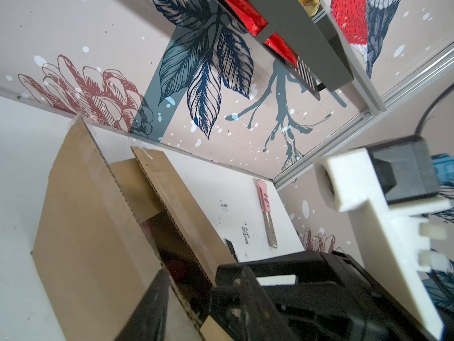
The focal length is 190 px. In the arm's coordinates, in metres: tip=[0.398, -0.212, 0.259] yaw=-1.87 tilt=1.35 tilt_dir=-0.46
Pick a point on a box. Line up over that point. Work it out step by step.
Box: pixel (99, 263)
Spot straight below the gripper: below the image
Gap right in the image ~ -0.037 m
Gap up in the image ~ 0.022 m
Image right, in the arm's axes = (cos(yaw), sin(yaw)) = (cos(-1.87), sin(-1.87)) = (-0.295, -0.956)
Image up, in the arm's axes = (-sin(yaw), cos(yaw)) = (0.956, -0.295)
Move = gap right * image right + gap up * image up = -0.037 * (-0.295, -0.956) + 0.022 * (0.956, -0.295) = (0.032, 0.029) m
Target = tip + move = (0.398, -0.212) + (0.032, 0.029) = (0.430, -0.183) m
Length of the move = sqrt(0.032**2 + 0.029**2) = 0.043 m
Lined up before the move (within 0.02 m)? 0.043 >= 0.02, so no
